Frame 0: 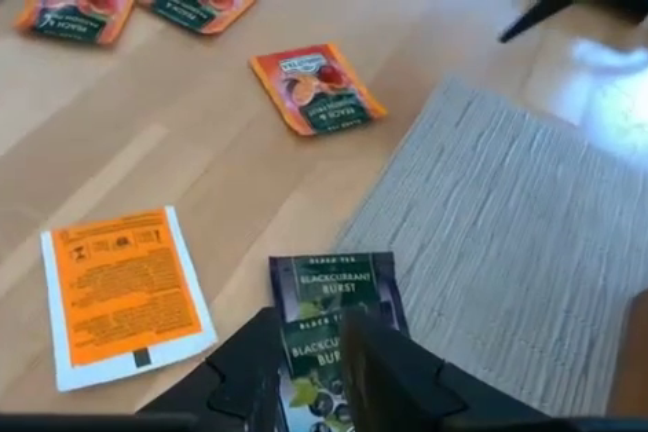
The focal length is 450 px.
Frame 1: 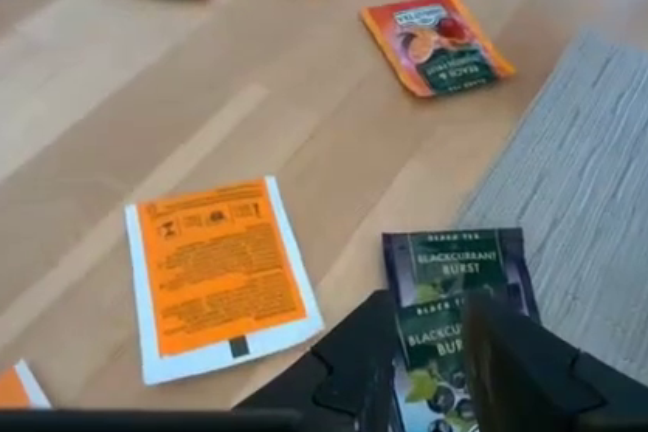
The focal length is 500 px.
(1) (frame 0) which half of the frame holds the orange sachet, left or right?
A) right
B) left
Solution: B
